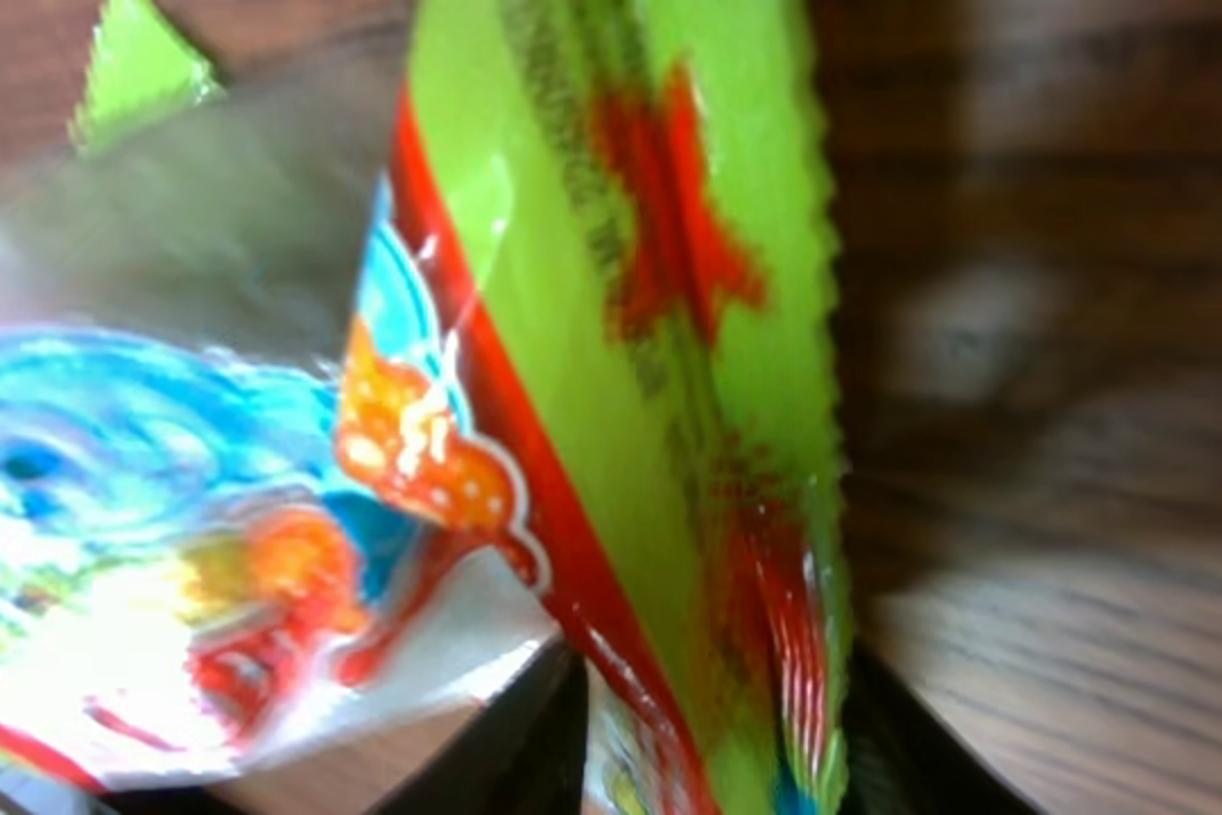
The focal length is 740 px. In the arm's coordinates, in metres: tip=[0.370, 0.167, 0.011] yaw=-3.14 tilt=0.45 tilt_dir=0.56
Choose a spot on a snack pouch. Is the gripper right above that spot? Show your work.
Snack pouch: pixel (589, 383)
Where the gripper would land: (700, 673)
Error right in the image ≈ -0.011 m
Error up in the image ≈ 0.043 m
Image right, in the arm's axes = (cos(yaw), sin(yaw)) = (cos(-3.14), sin(-3.14)) = (-1.000, -0.002)
Image up, in the arm's axes = (-sin(yaw), cos(yaw)) = (0.002, -1.000)
Move = error right × image right + error up × image up = -0.011 × (-1.000, -0.002) + 0.043 × (0.002, -1.000) = (0.011, -0.043) m
Goal = tip + move = (0.370, 0.167) + (0.011, -0.043) = (0.381, 0.124) m
Distance to move = √(0.011² + (-0.043)²) = 0.044 m
Lined up (within 0.02 m)? 0.044 ≥ 0.02, so no
